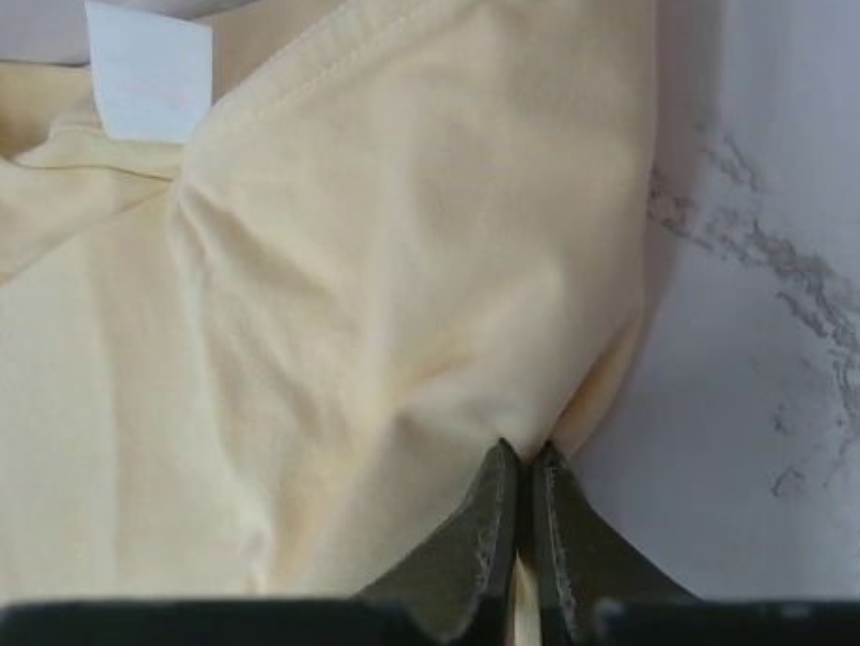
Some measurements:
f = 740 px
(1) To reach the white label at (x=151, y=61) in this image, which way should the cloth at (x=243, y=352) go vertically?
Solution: Up.
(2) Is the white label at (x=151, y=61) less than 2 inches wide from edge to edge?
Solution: Yes.
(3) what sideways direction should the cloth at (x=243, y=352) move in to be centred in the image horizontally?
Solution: Right.
